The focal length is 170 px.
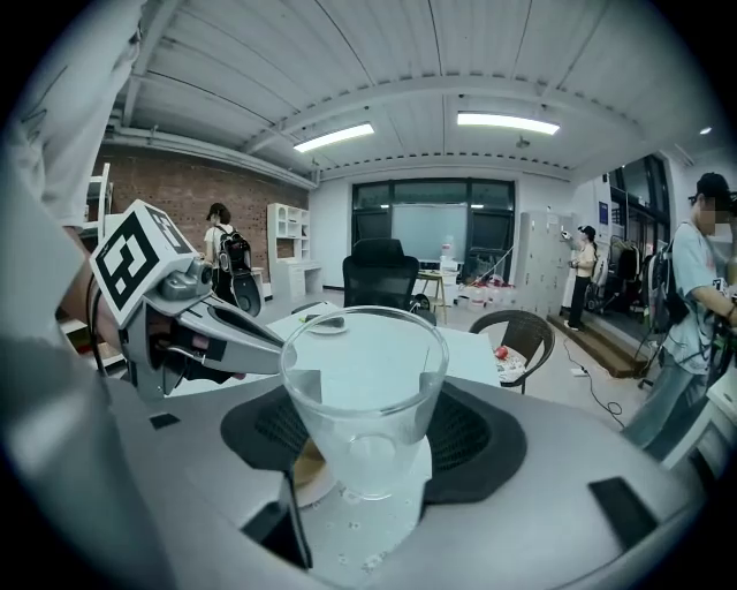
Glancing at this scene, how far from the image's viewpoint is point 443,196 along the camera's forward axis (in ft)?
10.503

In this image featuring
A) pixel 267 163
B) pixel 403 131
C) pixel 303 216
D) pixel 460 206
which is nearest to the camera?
pixel 403 131

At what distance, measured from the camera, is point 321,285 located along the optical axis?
4031 mm

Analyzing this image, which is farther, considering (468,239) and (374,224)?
(374,224)

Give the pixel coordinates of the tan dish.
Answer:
(306, 469)

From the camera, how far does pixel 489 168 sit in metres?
2.426

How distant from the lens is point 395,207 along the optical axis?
11.875ft

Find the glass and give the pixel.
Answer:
(365, 391)

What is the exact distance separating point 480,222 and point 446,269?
4.261ft

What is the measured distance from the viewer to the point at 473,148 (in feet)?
7.396

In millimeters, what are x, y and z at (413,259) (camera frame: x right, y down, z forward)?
(273, -183, 1088)

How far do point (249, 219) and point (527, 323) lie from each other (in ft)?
13.017

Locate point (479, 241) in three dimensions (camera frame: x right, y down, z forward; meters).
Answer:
(2.147, -0.932, 3.079)

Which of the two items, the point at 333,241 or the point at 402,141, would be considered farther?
the point at 333,241

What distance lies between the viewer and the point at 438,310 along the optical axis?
108.02 inches

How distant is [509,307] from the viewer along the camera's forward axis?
2591mm

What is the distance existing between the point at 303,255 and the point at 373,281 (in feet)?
10.753

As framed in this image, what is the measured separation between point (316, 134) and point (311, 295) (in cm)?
301.1

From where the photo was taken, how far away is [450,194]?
10.296 feet
